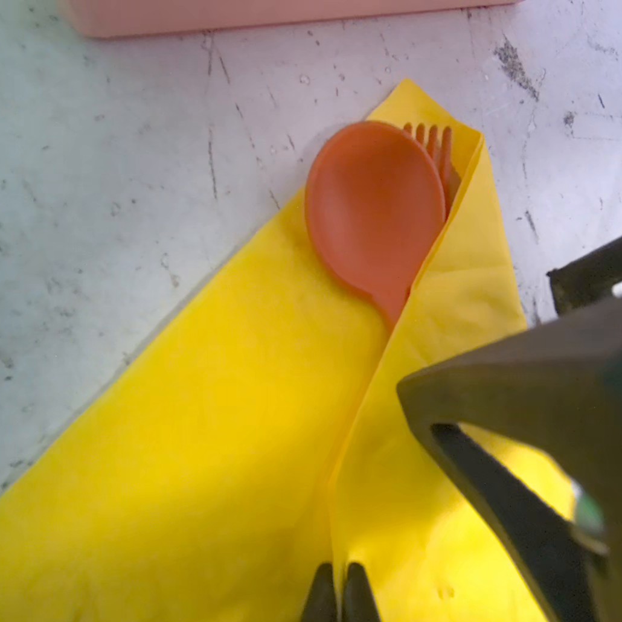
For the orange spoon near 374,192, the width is 0.039 meters.
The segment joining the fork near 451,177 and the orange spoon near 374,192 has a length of 0.028 meters.
